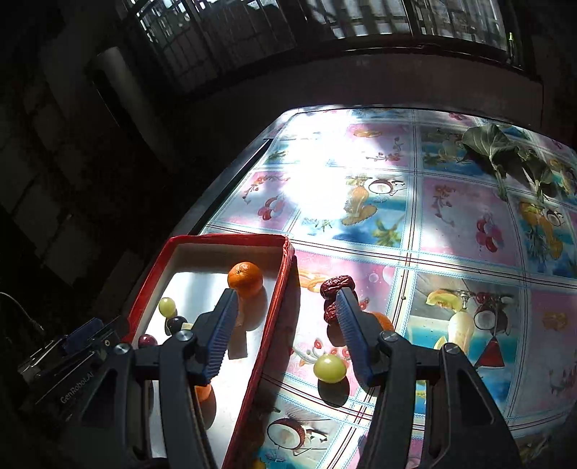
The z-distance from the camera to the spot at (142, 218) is 1506 millimetres.
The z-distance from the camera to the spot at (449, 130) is 291 millimetres.
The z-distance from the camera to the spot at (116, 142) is 1196 millimetres.
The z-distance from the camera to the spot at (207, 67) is 1243 millimetres.
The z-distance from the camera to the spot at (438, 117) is 315 millimetres.
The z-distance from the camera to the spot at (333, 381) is 142 millimetres.
